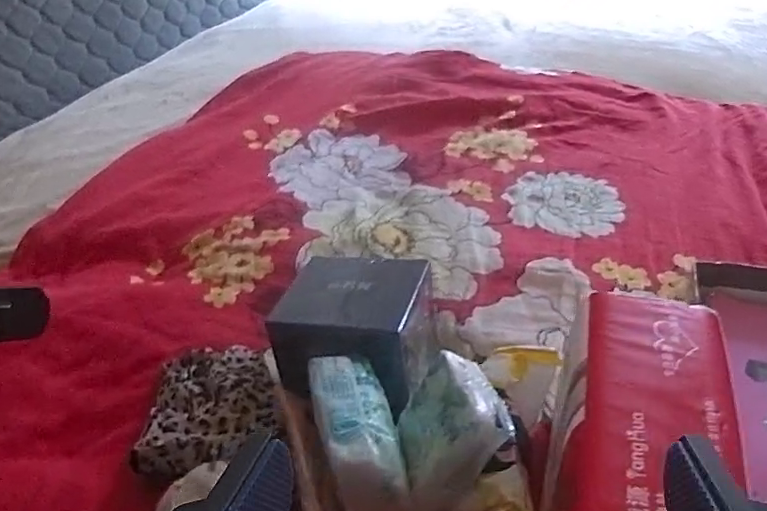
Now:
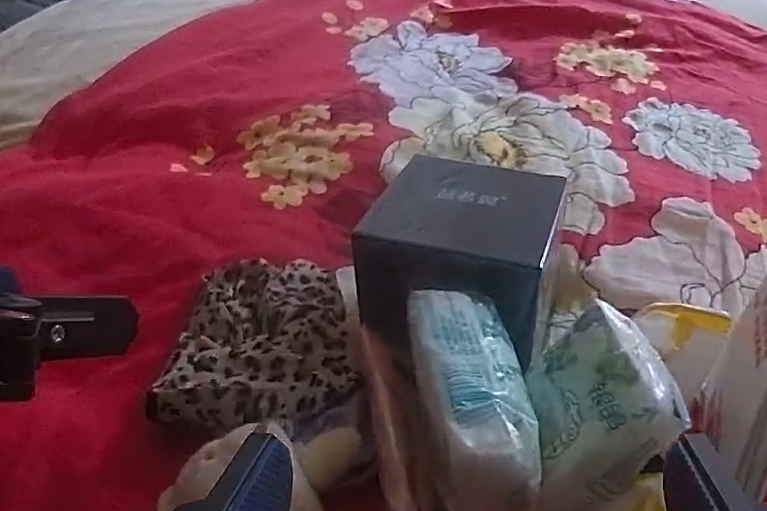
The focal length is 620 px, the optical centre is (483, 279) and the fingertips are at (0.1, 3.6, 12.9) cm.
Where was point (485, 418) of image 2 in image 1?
[354, 438]
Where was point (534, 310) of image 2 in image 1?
[403, 363]
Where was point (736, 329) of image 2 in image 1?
[560, 360]
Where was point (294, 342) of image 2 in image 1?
[234, 406]
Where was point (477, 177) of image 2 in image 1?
[357, 268]
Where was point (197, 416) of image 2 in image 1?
[167, 465]
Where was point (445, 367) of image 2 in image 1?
[329, 408]
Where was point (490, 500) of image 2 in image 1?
[368, 498]
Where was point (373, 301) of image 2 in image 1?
[287, 370]
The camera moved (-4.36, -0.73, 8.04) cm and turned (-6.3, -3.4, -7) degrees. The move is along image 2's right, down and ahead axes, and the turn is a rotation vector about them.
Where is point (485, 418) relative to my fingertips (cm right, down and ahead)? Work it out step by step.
Same point in image 1: (354, 438)
Lens distortion: too large to triangulate
Depth by eye ≈ 16.7 cm
Right of the camera = (x - centre x) · depth / focal length = (485 - 483) · 16.7 / 620 = 0.1 cm
Down from the camera = (y - centre y) · depth / focal length = (418 - 279) · 16.7 / 620 = 3.7 cm
Offset = (right, down, depth) - fingertips = (0.1, 3.7, 16.7) - (0.1, 3.6, 12.9) = (0.0, 0.1, 3.8) cm
Between the fingers? no
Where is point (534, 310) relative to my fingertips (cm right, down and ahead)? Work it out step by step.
Same point in image 1: (403, 363)
Lens distortion: small
With the camera's turn undone = (403, 363) rotated by (6.3, 3.4, 7) degrees = (435, 286)
Disparity in x = 435 - 534 = -99 px
Pixels from centre = 435 - 483 = -48 px
Depth = (focal length · move right - pixels from centre · move ahead) / disparity = (620 · (-4.36) - (-48) · 8.04) / (-99) = (-2703.2 - (-385.92)) / (-99) = -2317.28 / (-99) = 23.4 cm
Right of the camera = (x - centre x) · depth / focal length = (534 - 483) · 23.4 / 620 = 1.9 cm
Down from the camera = (y - centre y) · depth / focal length = (310 - 279) · 23.4 / 620 = 1.2 cm
Offset = (right, down, depth) - fingertips = (1.9, 1.2, 23.4) - (0.1, 3.6, 12.9) = (1.8, -2.4, 10.5) cm
Between the fingers? no
